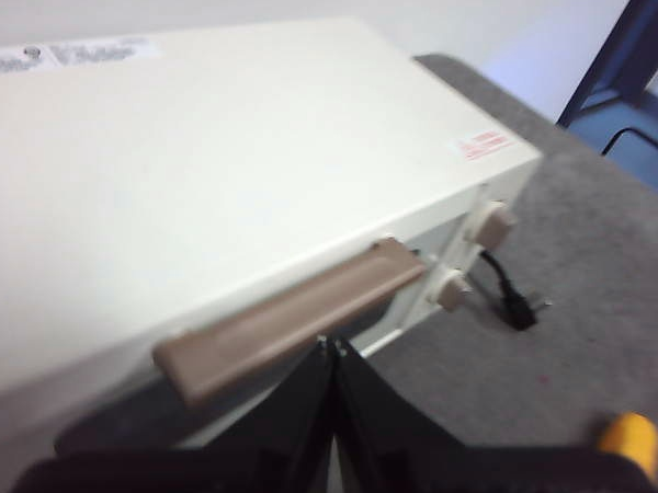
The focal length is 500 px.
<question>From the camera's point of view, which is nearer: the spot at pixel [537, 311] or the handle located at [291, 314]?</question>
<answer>The handle located at [291, 314].</answer>
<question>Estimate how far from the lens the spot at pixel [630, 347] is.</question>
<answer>51.9 cm.</answer>
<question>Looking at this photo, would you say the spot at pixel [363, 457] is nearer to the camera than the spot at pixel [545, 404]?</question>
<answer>Yes.</answer>
